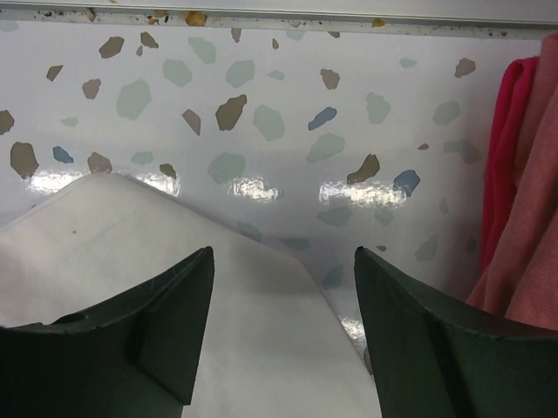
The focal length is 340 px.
gap fingertips the cloth at pixel column 280, row 357 (millimetres): 69
